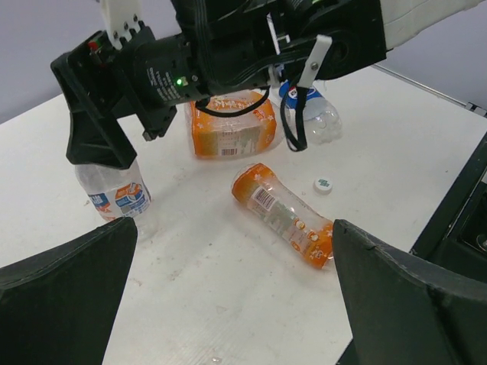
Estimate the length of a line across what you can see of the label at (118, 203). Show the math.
Actual span ≈ 6.2 cm
Opposite edges: (97, 210), (149, 195)
Span in the image = √((149 - 97)² + (210 - 195)²) = 54 px
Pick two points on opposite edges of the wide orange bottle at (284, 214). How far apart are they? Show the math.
Actual span ≈ 5.7 cm
Opposite edges: (272, 229), (299, 198)
Span in the image = √((299 - 272)² + (229 - 198)²) = 41 px
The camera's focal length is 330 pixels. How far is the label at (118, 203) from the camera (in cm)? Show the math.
Depth = focal length × actual span / span in the image = 330 × 6.2 / 54 = 37.9 cm
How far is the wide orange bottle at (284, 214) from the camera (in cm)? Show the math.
Depth = focal length × actual span / span in the image = 330 × 5.7 / 41 = 45.9 cm
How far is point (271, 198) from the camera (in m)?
0.464
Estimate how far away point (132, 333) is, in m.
0.408
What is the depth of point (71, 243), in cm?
10.8
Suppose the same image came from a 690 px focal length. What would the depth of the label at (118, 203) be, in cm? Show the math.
Depth = focal length × actual span / span in the image = 690 × 6.2 / 54 = 79.2 cm
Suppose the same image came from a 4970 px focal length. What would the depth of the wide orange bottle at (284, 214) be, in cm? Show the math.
Depth = focal length × actual span / span in the image = 4970 × 5.7 / 41 = 691.0 cm
